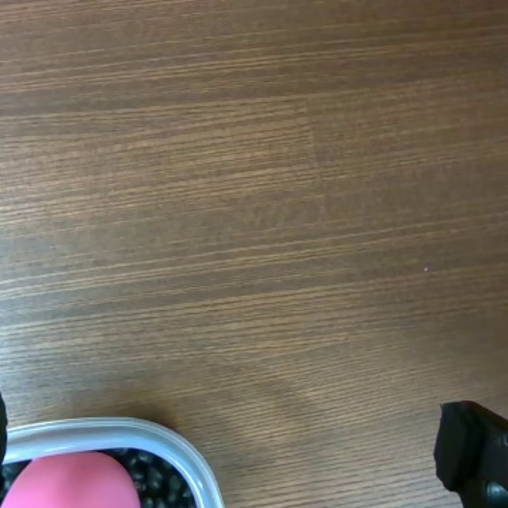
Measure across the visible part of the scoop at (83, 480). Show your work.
Physical span ~ 5.2 cm
Endpoints: (16, 480), (132, 480)
Span in pixels = 132 - 16 = 116 px
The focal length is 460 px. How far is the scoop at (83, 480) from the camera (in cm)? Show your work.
Depth = focal length * physical span / span in pixels = 460 * 5.2 / 116 = 20.6 cm
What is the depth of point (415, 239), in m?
0.279
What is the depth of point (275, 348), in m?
0.272
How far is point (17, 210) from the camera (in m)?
0.274
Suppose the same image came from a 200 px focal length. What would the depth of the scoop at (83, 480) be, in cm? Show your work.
Depth = focal length * physical span / span in pixels = 200 * 5.2 / 116 = 9.0 cm
